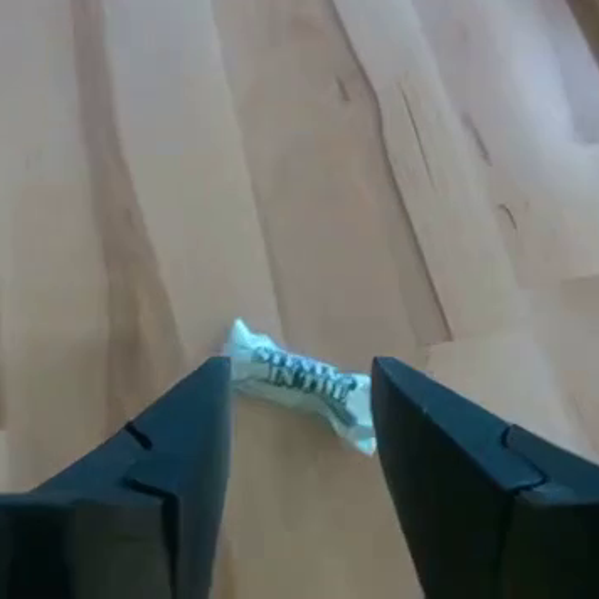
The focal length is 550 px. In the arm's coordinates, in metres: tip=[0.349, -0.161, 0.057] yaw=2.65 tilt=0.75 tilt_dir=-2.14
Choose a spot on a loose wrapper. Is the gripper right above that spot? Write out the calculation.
Loose wrapper: pixel (300, 384)
Spot straight below the gripper: (278, 436)
Error right in the picture ≈ 0.005 m
Error up in the picture ≈ 0.013 m
Picture right, in the arm's axes = (cos(yaw), sin(yaw)) = (cos(2.65), sin(2.65)) = (-0.882, 0.472)
Picture up, in the arm's axes = (-sin(yaw), cos(yaw)) = (-0.472, -0.882)
Move = error right * picture right + error up * picture up = 0.005 * (-0.882, 0.472) + 0.013 * (-0.472, -0.882) = (-0.011, -0.009) m
Goal = tip + move = (0.349, -0.161) + (-0.011, -0.009) = (0.338, -0.170) m
Distance to move = sqrt((-0.011)^2 + (-0.009)^2) = 0.014 m
Lined up (within 0.02 m)? 0.014 < 0.02, so yes
